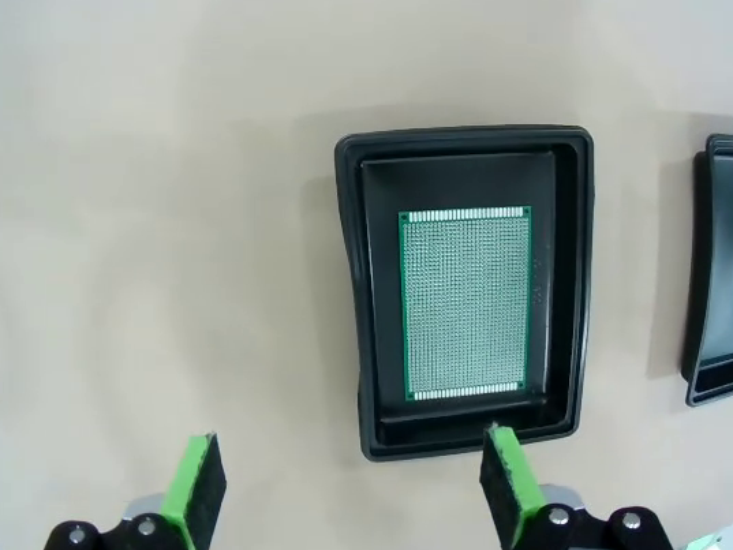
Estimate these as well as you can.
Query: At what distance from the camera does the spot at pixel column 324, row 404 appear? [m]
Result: Around 0.306m.
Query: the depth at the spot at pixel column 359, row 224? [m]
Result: Looks like 0.251m.
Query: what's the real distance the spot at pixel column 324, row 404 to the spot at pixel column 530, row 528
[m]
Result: I get 0.224m.
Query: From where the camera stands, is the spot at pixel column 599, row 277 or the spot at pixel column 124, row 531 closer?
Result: The nearer one is the spot at pixel column 124, row 531.
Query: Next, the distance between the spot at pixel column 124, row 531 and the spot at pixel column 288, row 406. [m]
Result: About 0.213m apart.
